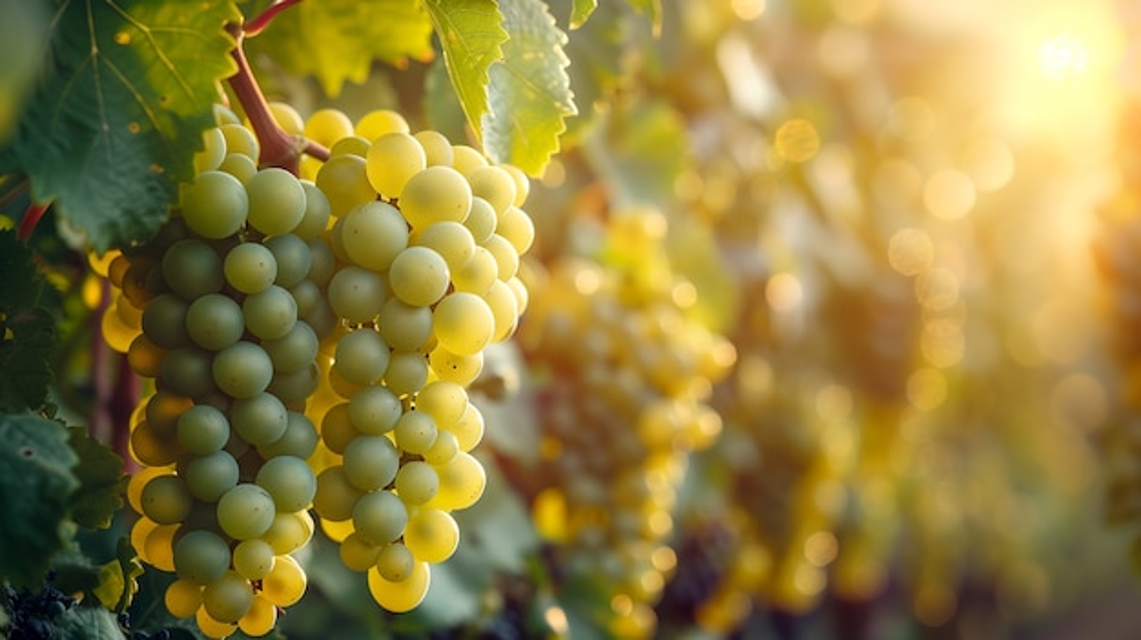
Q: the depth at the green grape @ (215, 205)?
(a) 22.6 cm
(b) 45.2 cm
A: (b)
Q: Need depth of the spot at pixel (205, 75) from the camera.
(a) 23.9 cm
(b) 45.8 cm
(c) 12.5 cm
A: (b)
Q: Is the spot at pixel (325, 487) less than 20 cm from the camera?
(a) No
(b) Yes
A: (a)
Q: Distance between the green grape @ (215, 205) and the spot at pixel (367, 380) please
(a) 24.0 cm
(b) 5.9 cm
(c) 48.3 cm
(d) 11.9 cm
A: (b)
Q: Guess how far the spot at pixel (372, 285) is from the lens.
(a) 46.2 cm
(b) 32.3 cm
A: (a)
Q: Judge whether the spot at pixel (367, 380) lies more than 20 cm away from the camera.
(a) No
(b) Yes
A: (b)
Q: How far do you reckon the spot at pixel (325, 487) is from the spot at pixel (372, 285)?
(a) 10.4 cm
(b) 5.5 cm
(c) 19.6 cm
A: (b)
